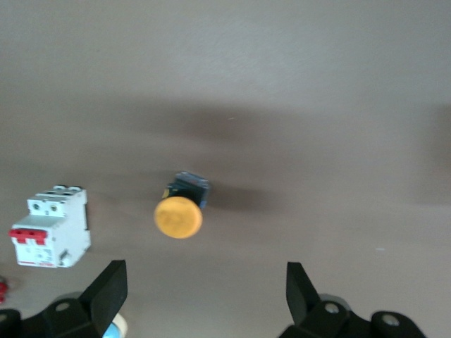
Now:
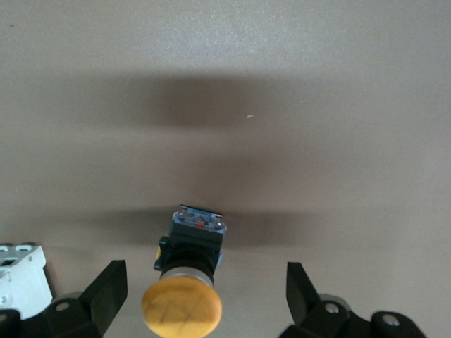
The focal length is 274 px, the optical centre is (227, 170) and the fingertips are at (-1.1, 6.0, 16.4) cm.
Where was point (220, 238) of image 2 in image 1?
[205, 191]
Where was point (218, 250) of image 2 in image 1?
[203, 197]
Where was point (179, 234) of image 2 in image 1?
[179, 184]
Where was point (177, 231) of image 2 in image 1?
[178, 182]
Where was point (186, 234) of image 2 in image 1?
[183, 185]
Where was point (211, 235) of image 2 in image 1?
[200, 188]
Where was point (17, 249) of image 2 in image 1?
[70, 189]
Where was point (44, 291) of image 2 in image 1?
[83, 220]
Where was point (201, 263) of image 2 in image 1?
[191, 198]
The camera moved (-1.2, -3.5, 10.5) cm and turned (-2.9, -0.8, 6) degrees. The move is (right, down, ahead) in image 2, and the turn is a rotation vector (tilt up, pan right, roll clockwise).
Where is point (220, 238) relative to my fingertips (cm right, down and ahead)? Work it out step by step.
Same point in image 1: (205, 191)
Lens distortion: small
With the camera's turn undone = (205, 191) rotated by (2.9, 0.8, -6) degrees = (210, 179)
Disparity in y = 179 − 238 = -59 px
Pixels from centre = 179 − 170 = 9 px
Depth = (focal length × move down − pixels from centre × move ahead) / disparity = (274 × (-3.5) − 9 × 10.5) / (-59) = (-959 − 94.5) / (-59) = -1053.5 / (-59) = 17.9 cm
Right of the camera = (x − centre x) × depth / focal length = (220 − 227) × 17.9 / 274 = -0.5 cm
Down from the camera = (y − centre y) × depth / focal length = (238 − 170) × 17.9 / 274 = 4.4 cm
From the fingertips = (right, down, depth) − fingertips = (-0.5, 4.4, 17.9) − (-1.1, 6.0, 16.4) = (0.6, -1.6, 1.5) cm
Is that point where the fingertips would close? no
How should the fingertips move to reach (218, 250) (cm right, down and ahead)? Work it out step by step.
Same point in image 1: (203, 197)
Lens distortion: small
With the camera's turn undone = (203, 197) rotated by (2.9, 0.8, -6) degrees = (209, 185)
Disparity in y = 185 − 250 = -65 px
Pixels from centre = 185 − 170 = 15 px
Depth = (focal length × move down − pixels from centre × move ahead) / disparity = (274 × (-3.5) − 15 × 10.5) / (-65) = (-959 − 157.5) / (-65) = -1116.5 / (-65) = 17.2 cm
Right of the camera = (x − centre x) × depth / focal length = (218 − 227) × 17.2 / 274 = -0.6 cm
Down from the camera = (y − centre y) × depth / focal length = (250 − 170) × 17.2 / 274 = 5.0 cm
From the fingertips = (right, down, depth) − fingertips = (-0.6, 5.0, 17.2) − (-1.1, 6.0, 16.4) = (0.5, -1.0, 0.8) cm
Is that point where the fingertips would close? maybe
